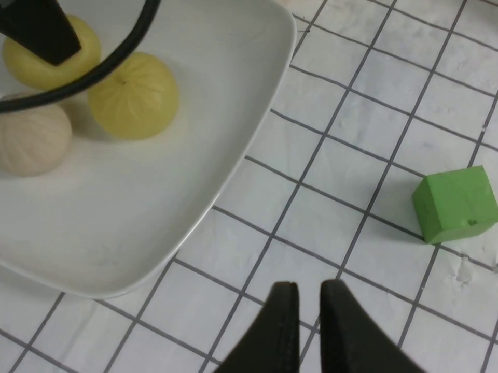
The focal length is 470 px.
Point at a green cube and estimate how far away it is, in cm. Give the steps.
Position in the image: (454, 201)
Endpoints: (417, 214), (493, 195)
Apparent size = sqrt((493 - 417)**2 + (214 - 195)**2) = 78 px
Physical size ~ 4.5 cm
Depth = focal length * physical size / apparent size = 470 * 4.5 / 78 = 27.1 cm
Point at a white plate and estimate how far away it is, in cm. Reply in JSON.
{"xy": [85, 226], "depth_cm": 29.2}
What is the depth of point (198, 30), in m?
0.343
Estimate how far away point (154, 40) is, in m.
0.341
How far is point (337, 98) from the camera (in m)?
0.332
